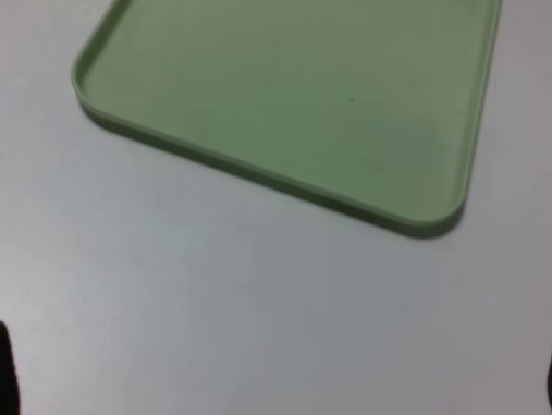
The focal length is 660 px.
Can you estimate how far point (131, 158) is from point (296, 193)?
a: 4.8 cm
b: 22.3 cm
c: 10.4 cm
c
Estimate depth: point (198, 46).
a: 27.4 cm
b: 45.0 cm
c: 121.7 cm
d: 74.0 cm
b
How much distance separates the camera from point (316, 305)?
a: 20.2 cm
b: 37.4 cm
b
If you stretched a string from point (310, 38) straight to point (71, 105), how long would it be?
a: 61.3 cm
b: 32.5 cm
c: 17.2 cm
c
